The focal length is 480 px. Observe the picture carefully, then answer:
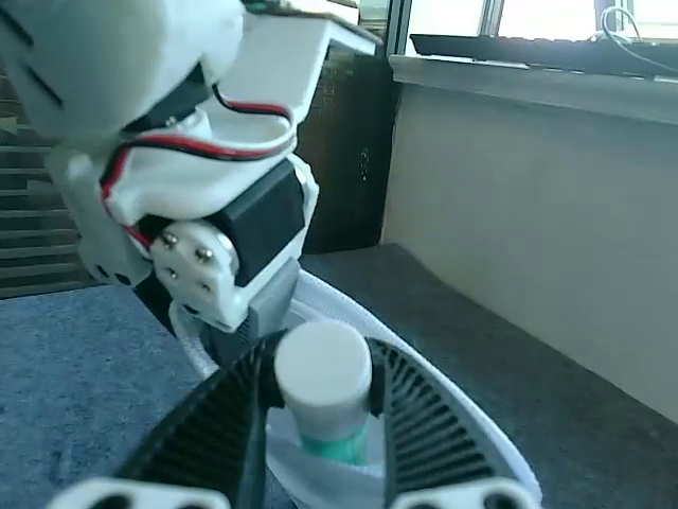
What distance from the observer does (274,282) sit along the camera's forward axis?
0.169 m

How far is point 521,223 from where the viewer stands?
0.535m

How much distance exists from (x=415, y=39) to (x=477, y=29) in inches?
10.21

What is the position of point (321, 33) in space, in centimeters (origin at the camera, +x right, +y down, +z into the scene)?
(-1.0, -7.2, 15.5)

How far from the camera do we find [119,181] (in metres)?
0.127

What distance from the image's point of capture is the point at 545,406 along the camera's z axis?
1.341ft

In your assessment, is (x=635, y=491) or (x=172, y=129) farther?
(x=635, y=491)

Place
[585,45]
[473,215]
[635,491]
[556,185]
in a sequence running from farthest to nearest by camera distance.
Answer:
[473,215] > [556,185] > [585,45] > [635,491]

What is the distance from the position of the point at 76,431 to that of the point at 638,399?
0.462 metres

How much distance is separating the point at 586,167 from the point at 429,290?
0.225 m

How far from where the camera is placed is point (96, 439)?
313 millimetres

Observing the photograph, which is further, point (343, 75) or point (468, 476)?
point (343, 75)

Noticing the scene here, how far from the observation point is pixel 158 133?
12.7 cm

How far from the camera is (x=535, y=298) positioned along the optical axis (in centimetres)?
52.8

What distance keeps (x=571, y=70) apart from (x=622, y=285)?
20.2cm

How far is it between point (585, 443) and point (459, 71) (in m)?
0.404

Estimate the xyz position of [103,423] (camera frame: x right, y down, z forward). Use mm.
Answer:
(-169, 115, 327)

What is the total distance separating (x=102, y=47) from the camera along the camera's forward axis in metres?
0.099

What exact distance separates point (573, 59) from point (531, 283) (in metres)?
0.231

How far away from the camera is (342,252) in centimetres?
68.2

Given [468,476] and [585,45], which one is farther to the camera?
[585,45]

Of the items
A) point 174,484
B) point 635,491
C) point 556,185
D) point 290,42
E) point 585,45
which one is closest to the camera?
point 174,484

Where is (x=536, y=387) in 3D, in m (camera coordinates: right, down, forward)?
(0.167, 0.119, 0.432)
